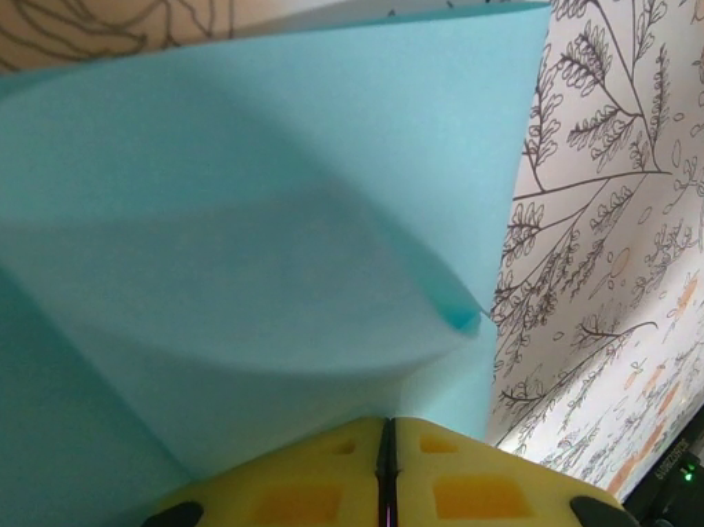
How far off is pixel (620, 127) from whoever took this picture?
4.2 in
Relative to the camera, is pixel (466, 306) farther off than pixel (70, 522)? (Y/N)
Y
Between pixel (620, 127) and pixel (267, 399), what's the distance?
3.4 in
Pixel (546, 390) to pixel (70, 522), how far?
4.7 in
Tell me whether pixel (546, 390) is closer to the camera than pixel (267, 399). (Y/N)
N
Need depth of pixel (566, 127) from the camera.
3.6 in
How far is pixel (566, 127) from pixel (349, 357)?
2.2 in
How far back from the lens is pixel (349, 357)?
3.0 in
